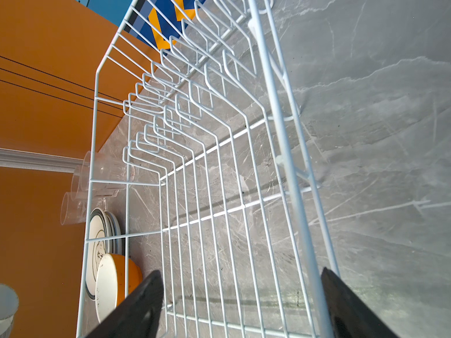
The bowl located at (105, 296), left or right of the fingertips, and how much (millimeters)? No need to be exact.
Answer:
266 mm to the left.
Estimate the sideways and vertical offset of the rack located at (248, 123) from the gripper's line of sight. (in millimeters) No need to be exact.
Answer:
13 mm to the right and 21 mm up.
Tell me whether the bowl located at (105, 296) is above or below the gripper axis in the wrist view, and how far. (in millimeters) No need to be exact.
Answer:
299 mm down.
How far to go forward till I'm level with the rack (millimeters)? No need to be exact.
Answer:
193 mm.
